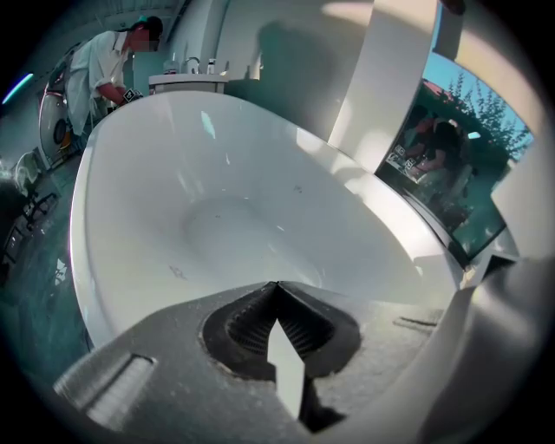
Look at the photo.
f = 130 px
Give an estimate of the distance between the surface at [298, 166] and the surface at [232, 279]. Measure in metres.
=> 0.523 metres
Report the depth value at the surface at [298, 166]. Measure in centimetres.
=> 51.2 centimetres
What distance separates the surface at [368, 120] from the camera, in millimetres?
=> 305 millimetres
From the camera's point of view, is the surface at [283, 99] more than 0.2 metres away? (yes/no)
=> yes
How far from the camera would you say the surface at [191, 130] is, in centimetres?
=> 52.1 centimetres
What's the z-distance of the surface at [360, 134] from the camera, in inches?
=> 13.7 inches
